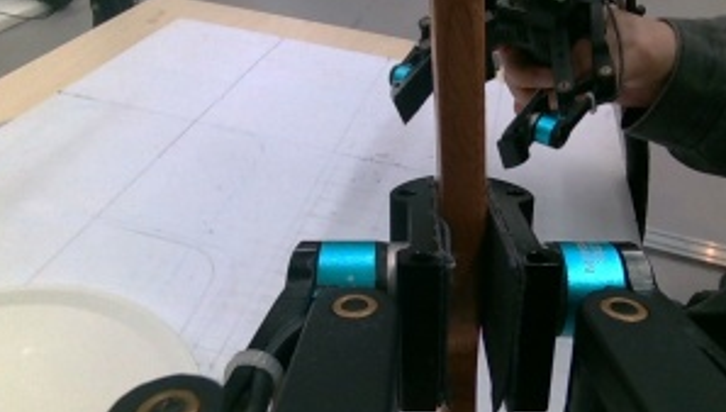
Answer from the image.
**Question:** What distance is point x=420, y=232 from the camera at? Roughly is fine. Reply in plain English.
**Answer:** That's 9 cm.

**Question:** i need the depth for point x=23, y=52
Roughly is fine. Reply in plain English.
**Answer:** Point x=23, y=52 sits about 183 cm away.

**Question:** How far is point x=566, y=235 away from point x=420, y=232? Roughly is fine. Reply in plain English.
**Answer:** About 33 cm apart.

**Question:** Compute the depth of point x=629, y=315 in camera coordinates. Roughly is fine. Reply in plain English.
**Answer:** About 7 cm from the camera.

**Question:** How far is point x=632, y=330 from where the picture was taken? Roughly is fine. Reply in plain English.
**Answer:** It's roughly 6 cm from the lens.

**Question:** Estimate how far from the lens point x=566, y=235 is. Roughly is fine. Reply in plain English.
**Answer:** Roughly 38 cm from the viewpoint.

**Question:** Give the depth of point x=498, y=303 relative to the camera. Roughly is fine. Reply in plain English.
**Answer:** 9 cm or so.

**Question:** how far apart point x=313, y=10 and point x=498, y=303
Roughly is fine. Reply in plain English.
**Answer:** Looks like 236 cm.

